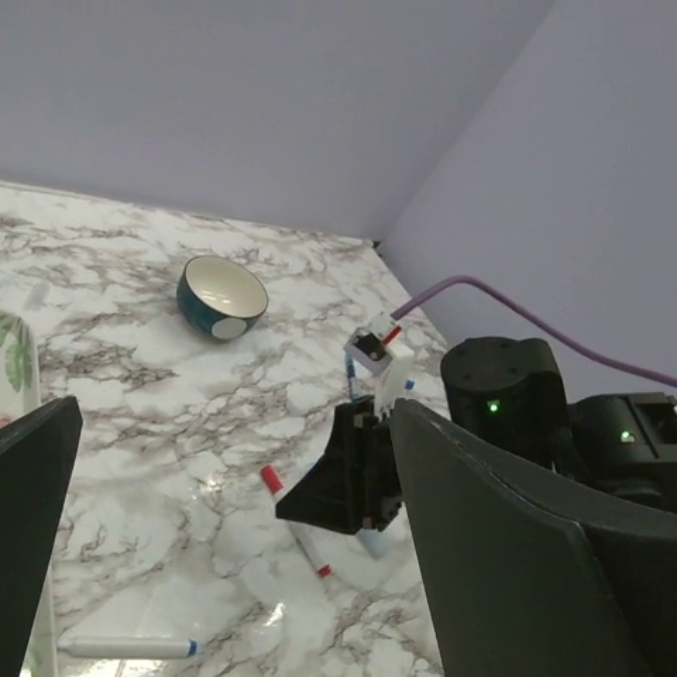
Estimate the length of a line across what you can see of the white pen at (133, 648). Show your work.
Physical span ≈ 10.3 cm
Edges: (59, 648), (199, 648)
Span in the image = 199 - 59 = 140 px
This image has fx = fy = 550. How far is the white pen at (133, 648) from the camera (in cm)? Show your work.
Depth = focal length * physical span / span in the image = 550 * 10.3 / 140 = 40.5 cm
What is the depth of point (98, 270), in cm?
69.1
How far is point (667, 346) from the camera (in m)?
0.767
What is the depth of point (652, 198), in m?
0.781
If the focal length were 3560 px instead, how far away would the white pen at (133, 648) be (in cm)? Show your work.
Depth = focal length * physical span / span in the image = 3560 * 10.3 / 140 = 261.9 cm
